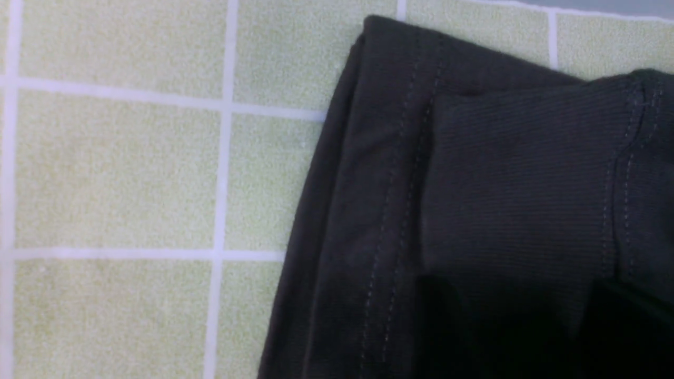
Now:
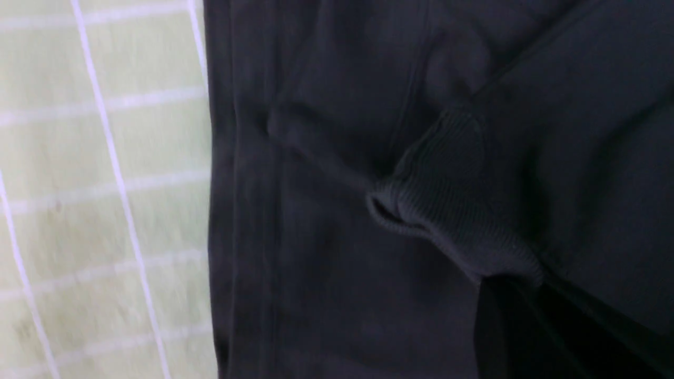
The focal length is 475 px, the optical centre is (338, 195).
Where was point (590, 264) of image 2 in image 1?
out of view
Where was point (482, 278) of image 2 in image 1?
on the gripper
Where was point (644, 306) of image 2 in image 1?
out of view
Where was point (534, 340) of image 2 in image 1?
on the gripper
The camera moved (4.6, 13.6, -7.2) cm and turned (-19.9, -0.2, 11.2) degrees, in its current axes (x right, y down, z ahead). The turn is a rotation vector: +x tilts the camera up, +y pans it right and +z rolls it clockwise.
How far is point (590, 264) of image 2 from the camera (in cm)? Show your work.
Match in image 1: out of view, so can't triangulate
Depth ≈ 23.2 cm
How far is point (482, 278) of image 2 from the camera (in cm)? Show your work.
Match in image 1: it moves with the camera, so can't triangulate
Depth ≈ 12.1 cm
